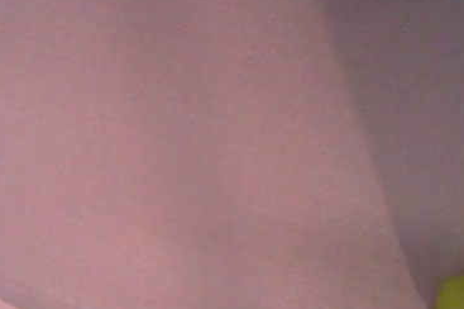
fingertips to the paper box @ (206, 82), forward component along the tool axis only, in centimeters?
4.0 centimeters
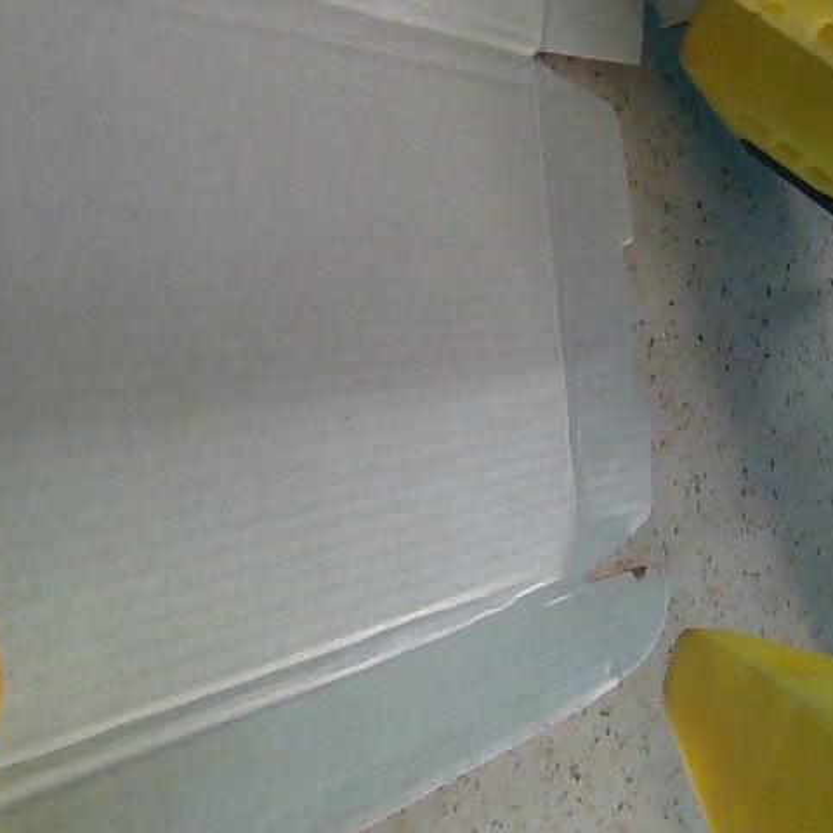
fingertips to the white paper box @ (196, 325), forward component along the tool axis only, in centimeters?
4.2 centimeters
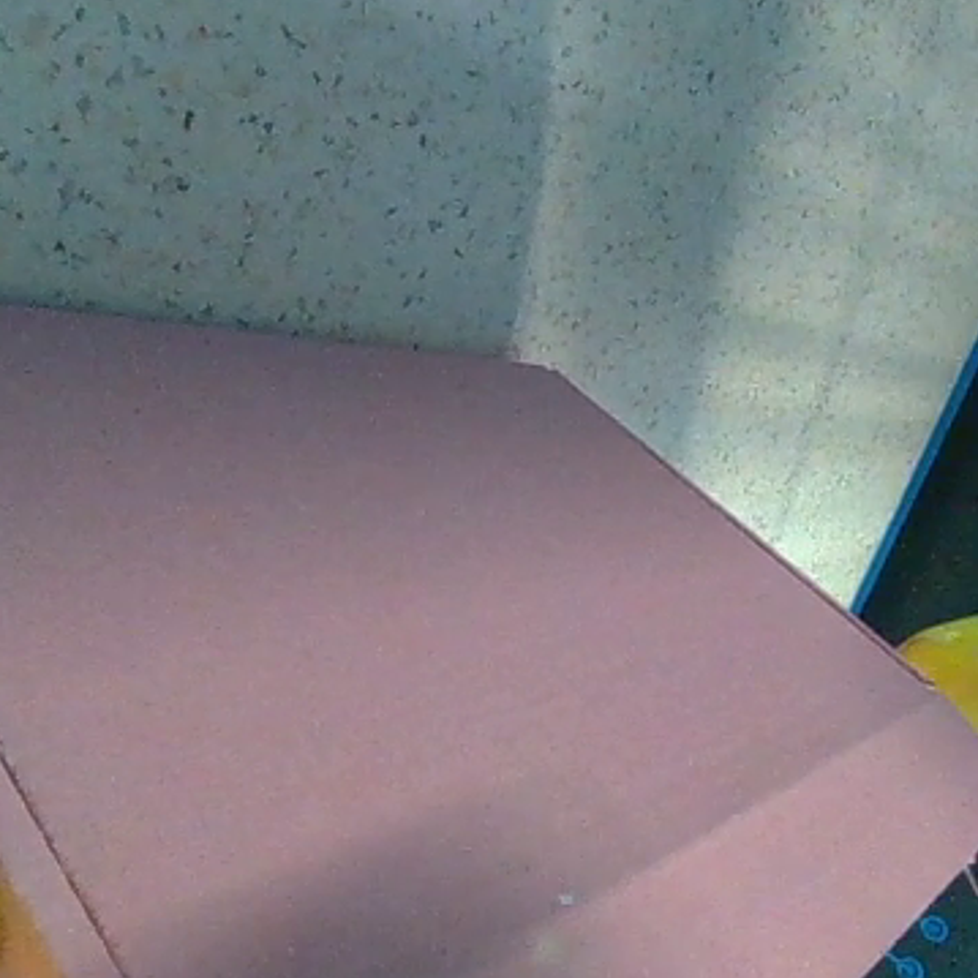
fingertips to the pink box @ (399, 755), forward component along the tool axis only, in centimeters?
3.5 centimeters
